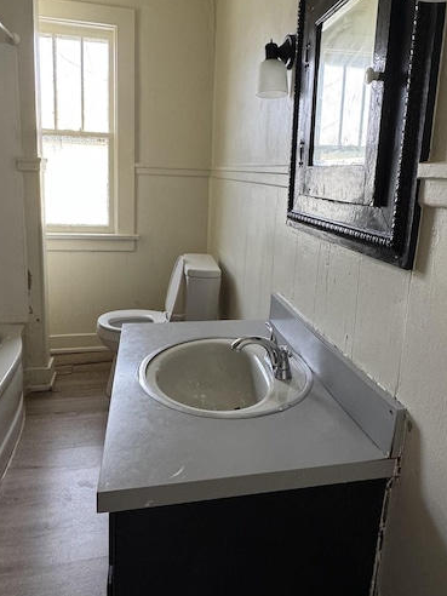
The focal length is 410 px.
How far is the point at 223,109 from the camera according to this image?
2.35 m

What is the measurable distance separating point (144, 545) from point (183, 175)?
2347mm

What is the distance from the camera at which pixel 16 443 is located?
2.15 m

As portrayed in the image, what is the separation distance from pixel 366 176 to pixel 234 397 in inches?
30.9

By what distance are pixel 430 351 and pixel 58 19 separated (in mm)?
2766

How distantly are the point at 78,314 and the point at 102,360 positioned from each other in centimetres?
36

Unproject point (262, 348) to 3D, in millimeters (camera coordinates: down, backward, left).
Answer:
(143, -1328, -124)

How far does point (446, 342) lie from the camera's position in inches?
28.3

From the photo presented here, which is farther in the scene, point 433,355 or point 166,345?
point 166,345

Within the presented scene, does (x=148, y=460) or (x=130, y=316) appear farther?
(x=130, y=316)

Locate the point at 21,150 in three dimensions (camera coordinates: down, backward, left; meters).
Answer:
(-0.81, -2.16, 1.09)

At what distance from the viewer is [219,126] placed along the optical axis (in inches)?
97.0

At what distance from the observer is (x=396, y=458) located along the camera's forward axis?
875mm

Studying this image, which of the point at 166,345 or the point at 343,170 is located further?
the point at 166,345

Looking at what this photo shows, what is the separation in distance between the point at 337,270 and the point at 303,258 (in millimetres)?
210

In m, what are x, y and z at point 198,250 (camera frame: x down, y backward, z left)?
(-0.37, -2.96, 0.18)

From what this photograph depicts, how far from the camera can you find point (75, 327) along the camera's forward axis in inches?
116

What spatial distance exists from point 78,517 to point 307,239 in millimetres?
1379

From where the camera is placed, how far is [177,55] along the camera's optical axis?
8.30 feet

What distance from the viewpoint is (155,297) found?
9.86ft

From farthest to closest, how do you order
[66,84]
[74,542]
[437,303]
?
[66,84] → [74,542] → [437,303]

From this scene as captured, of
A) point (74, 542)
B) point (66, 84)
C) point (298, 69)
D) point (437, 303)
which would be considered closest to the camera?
point (437, 303)

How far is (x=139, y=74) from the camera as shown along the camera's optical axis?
254 centimetres
